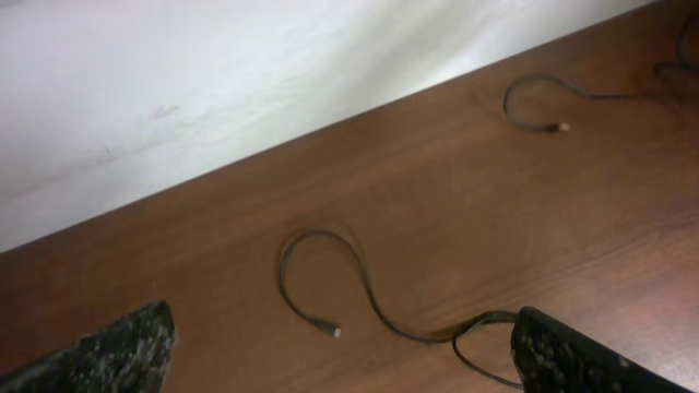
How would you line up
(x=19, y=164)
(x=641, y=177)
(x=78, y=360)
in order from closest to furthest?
(x=78, y=360), (x=19, y=164), (x=641, y=177)

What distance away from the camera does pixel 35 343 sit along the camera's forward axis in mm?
551

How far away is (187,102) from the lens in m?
0.504

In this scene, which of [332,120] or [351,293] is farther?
[332,120]

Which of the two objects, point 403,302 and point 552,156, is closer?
point 403,302

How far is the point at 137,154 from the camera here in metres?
0.551

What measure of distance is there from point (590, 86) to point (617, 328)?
0.443 metres

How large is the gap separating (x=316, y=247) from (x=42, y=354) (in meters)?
0.452

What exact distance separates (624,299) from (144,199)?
2.627ft

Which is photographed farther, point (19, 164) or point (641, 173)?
point (641, 173)

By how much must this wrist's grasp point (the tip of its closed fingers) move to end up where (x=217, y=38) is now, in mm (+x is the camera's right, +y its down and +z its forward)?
(-165, -233, 347)

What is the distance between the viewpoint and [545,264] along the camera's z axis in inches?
21.32

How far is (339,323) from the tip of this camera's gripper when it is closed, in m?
0.461

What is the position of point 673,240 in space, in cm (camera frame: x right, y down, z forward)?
(49.9, 6.7, 54.2)

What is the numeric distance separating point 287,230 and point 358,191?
0.139 meters

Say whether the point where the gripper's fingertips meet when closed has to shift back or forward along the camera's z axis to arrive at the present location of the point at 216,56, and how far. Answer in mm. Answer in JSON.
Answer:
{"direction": "forward", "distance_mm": 368}

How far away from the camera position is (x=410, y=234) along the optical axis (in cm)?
57.9

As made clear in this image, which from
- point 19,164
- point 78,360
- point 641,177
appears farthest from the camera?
point 641,177

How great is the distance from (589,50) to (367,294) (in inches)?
25.96

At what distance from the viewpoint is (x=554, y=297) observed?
20.51 inches

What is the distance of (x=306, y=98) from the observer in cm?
59.5

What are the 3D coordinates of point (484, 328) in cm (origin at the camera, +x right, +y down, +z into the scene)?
(19.4, 18.9, 51.1)

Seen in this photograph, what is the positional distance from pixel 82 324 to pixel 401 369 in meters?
0.502

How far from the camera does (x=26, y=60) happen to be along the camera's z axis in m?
0.379

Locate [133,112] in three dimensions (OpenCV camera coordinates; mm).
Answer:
(-297, -116, 484)

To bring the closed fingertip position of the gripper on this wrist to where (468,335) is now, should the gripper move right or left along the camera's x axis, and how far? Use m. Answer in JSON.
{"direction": "right", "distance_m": 0.171}

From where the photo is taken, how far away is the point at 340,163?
64.5cm
